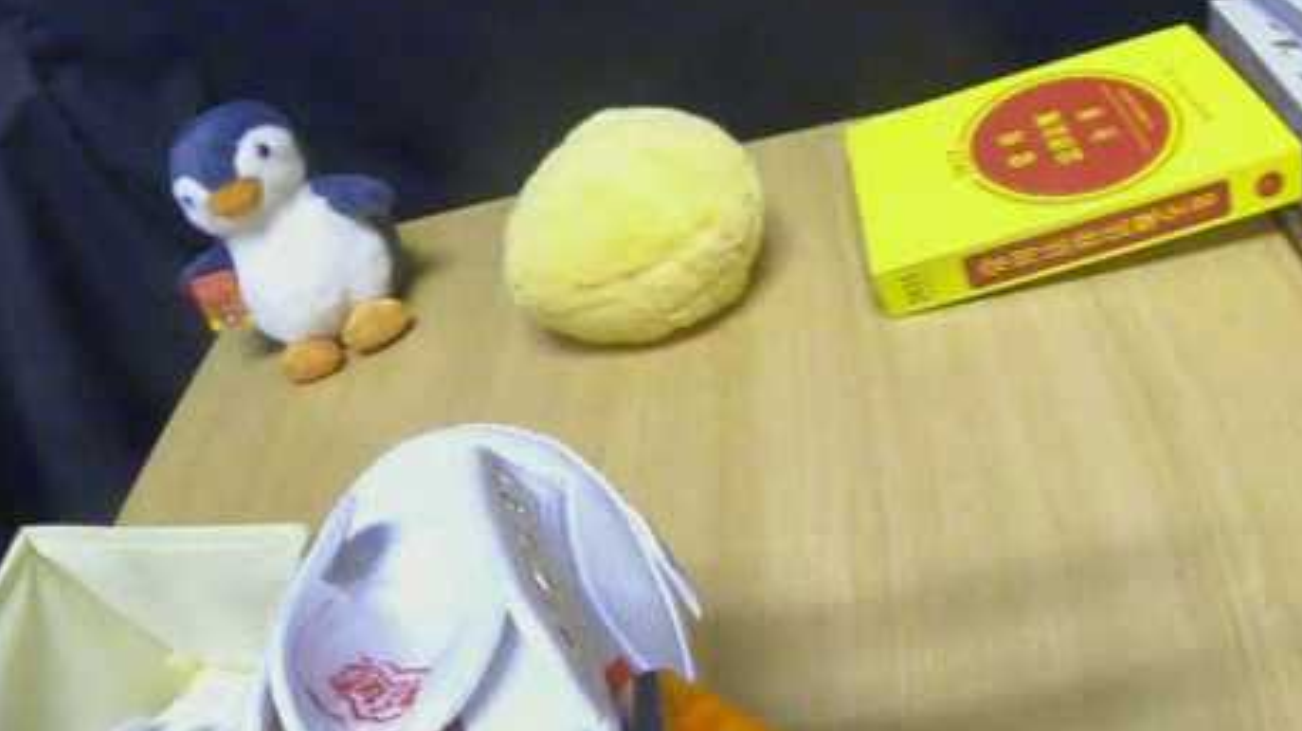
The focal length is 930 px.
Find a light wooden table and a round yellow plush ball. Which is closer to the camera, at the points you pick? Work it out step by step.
Light wooden table: at (1181, 578), depth ≈ 33.2 cm
Round yellow plush ball: at (632, 223), depth ≈ 52.4 cm
Comparison: 33.2 < 52.4
Answer: light wooden table
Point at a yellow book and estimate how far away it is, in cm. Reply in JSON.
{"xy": [1067, 160], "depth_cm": 49.8}
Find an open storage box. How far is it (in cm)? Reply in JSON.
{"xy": [12, 715], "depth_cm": 32.7}
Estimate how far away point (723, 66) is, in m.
0.753
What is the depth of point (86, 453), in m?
1.024
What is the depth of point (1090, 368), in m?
0.439
